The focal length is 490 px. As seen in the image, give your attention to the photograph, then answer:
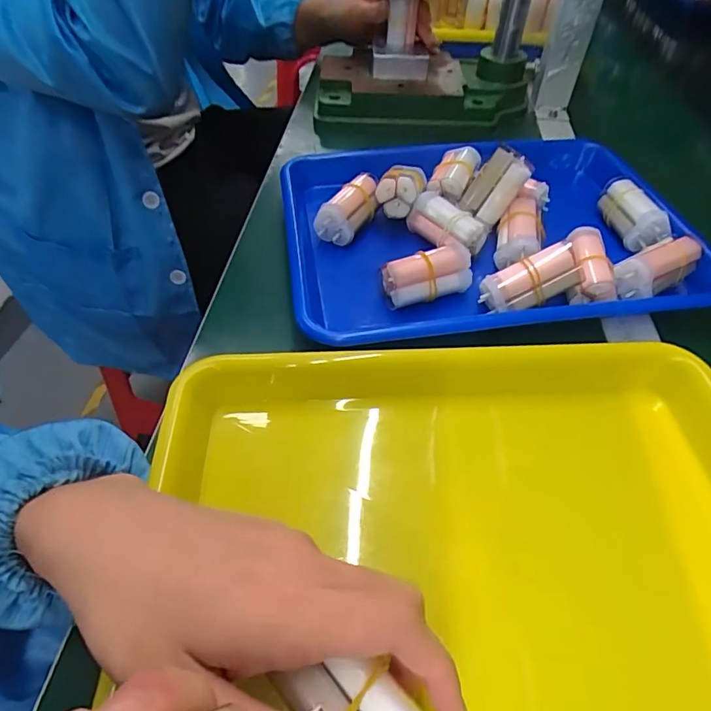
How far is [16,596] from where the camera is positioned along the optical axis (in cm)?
20.3

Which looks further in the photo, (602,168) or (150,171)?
(150,171)

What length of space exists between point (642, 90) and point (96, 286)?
119.6cm

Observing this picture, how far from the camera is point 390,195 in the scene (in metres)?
0.40

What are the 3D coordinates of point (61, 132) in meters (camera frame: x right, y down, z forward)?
(-0.331, -0.251, 0.548)

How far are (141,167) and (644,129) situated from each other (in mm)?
1211

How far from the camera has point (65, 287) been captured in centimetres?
68.3

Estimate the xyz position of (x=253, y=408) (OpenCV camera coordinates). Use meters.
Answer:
(-0.065, 0.034, 0.313)

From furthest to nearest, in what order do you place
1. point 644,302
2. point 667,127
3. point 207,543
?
1. point 667,127
2. point 644,302
3. point 207,543

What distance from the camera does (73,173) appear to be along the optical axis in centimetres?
58.3

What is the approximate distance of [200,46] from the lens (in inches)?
30.71

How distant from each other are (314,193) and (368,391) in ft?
0.84

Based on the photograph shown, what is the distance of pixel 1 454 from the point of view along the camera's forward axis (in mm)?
224

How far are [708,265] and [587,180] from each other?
18.0 centimetres

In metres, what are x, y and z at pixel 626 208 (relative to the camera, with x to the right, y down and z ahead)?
(0.232, -0.126, 0.418)

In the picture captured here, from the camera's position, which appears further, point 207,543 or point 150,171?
point 150,171

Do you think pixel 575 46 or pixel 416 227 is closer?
pixel 416 227

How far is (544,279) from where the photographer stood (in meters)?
0.34

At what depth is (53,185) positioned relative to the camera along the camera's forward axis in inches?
23.43

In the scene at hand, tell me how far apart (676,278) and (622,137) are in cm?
109.6

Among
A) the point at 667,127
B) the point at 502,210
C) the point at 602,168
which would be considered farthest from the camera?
the point at 667,127

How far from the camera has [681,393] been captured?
0.30 meters

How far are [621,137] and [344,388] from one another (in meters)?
1.30
